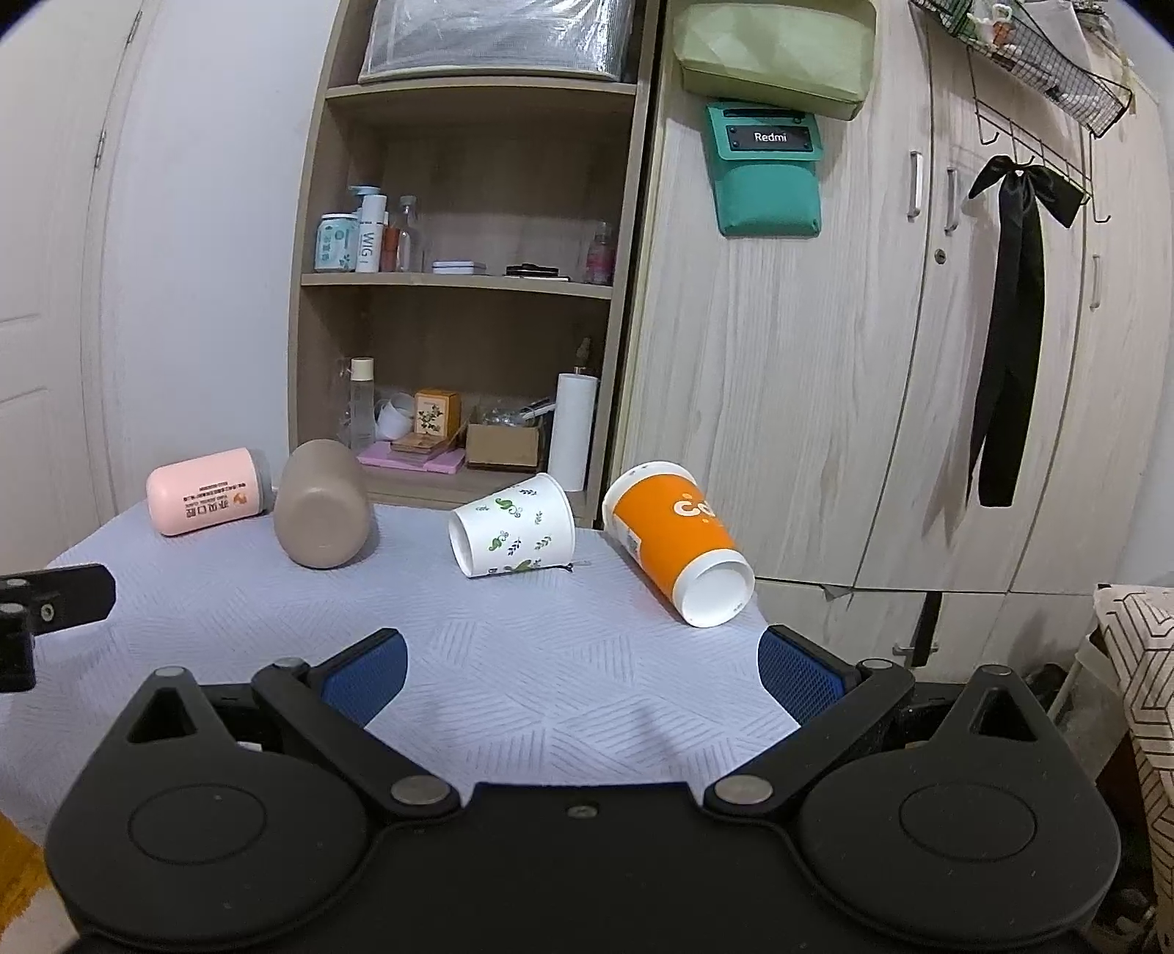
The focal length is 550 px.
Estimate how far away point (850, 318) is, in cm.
61.1
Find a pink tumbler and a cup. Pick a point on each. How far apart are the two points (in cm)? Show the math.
Pink tumbler: pixel (218, 488), depth ≈ 38.7 cm
Cup: pixel (658, 514), depth ≈ 41.1 cm
Gap across the image ≈ 36.3 cm
Depth gap = 41.1 - 38.7 = 2.4 cm
Total distance = √(gap across the image² + depth gap²) = √(36.3² + 2.4²) = 36.4 cm
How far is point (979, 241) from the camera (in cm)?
55.1
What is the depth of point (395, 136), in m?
0.797
